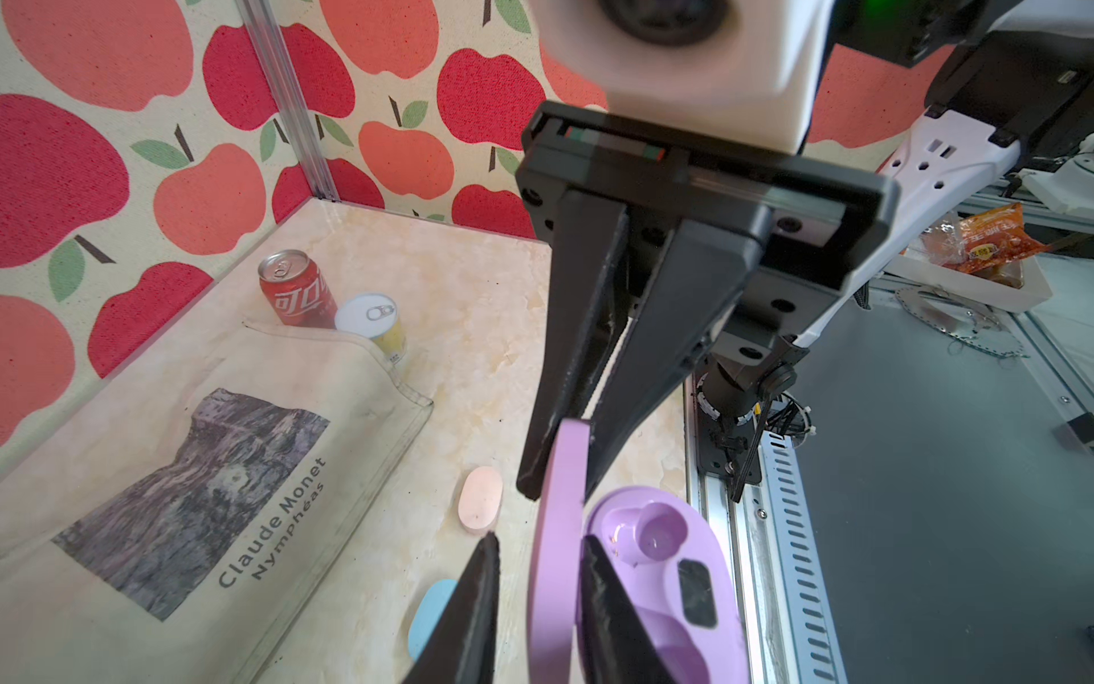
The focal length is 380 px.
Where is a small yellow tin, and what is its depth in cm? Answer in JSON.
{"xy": [378, 332], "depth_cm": 46.5}
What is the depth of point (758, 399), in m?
0.43
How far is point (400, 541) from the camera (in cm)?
38.0
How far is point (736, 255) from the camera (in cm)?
9.5
